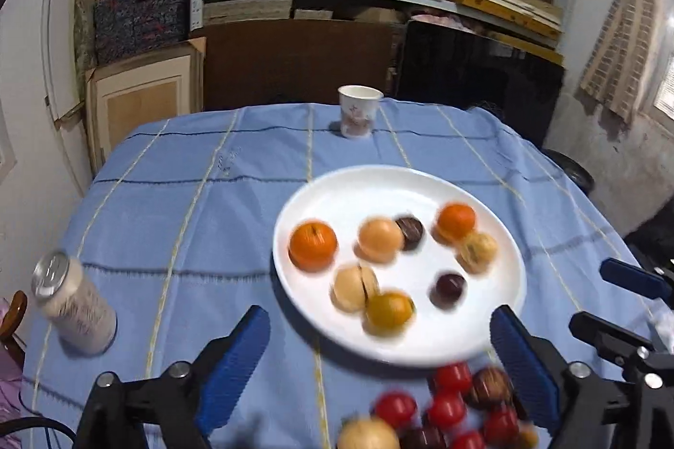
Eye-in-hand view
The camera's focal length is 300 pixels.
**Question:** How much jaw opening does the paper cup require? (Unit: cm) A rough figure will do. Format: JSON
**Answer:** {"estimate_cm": 6}

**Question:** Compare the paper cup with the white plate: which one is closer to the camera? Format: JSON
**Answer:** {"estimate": "white plate"}

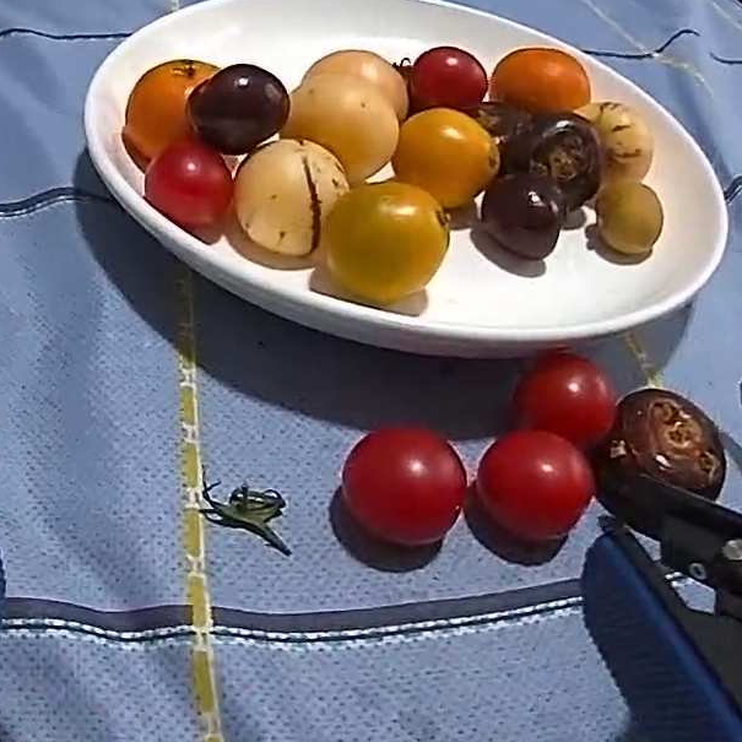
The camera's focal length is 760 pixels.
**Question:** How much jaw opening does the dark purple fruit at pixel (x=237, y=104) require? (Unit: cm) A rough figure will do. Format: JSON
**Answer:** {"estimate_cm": 3}

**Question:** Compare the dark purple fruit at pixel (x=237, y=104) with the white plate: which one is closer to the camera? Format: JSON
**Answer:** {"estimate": "dark purple fruit"}

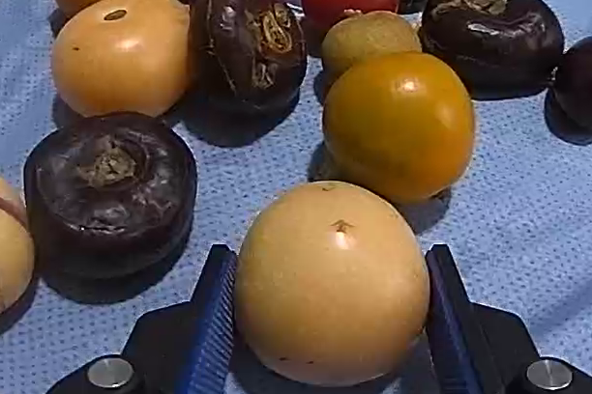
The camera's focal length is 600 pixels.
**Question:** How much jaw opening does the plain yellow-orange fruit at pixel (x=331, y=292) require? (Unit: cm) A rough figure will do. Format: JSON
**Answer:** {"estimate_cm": 4}

